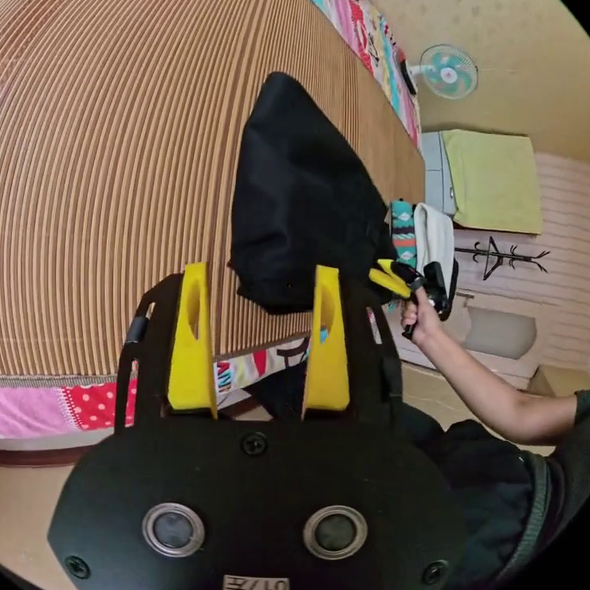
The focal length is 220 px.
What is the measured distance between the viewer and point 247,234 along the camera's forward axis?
262mm

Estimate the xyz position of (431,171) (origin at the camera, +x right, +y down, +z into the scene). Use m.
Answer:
(1.273, -1.050, 1.654)

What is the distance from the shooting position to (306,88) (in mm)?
305

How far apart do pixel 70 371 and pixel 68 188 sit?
0.576 feet

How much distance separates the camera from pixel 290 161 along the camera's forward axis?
26.3cm

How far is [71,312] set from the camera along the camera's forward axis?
14.1 centimetres

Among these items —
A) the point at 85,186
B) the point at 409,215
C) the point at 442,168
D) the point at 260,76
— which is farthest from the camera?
the point at 442,168

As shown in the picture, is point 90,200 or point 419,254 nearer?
point 90,200

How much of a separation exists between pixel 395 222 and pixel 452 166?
5.337ft

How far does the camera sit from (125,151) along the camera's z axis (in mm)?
144

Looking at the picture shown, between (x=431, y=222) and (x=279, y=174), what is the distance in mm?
653

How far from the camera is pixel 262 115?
0.763 ft

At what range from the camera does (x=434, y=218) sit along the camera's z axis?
68.6cm

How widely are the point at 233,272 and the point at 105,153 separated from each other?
20.3 centimetres

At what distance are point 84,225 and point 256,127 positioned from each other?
0.756 ft

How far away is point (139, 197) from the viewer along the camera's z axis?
0.170 meters

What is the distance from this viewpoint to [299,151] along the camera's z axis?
0.265 m

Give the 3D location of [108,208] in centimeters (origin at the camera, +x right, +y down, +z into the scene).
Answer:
(-17.0, -7.7, 15.1)

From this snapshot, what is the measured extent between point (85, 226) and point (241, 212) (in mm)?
175

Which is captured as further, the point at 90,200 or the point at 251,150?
the point at 251,150

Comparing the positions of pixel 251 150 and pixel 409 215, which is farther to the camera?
pixel 409 215

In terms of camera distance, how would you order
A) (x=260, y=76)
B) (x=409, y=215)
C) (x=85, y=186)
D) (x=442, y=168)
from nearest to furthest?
(x=85, y=186)
(x=260, y=76)
(x=409, y=215)
(x=442, y=168)

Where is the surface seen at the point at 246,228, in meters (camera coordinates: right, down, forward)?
(-0.057, -0.080, 0.260)
